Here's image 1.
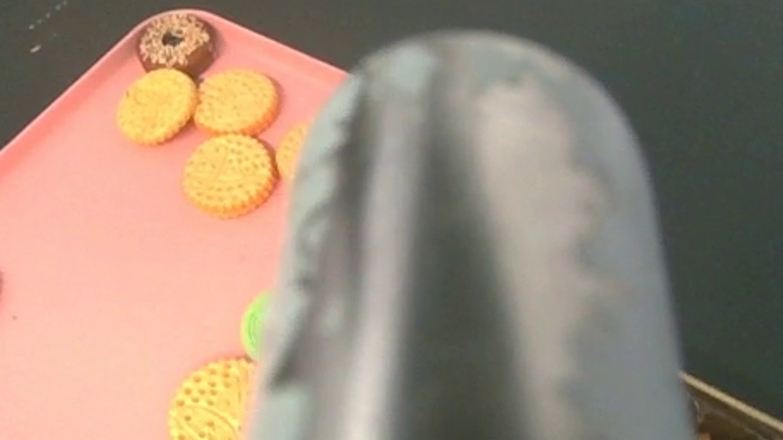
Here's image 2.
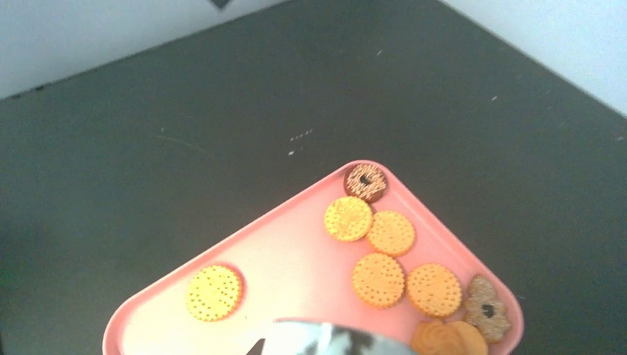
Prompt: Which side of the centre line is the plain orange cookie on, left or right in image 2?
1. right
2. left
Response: 2

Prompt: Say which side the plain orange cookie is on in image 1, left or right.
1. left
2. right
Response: 1

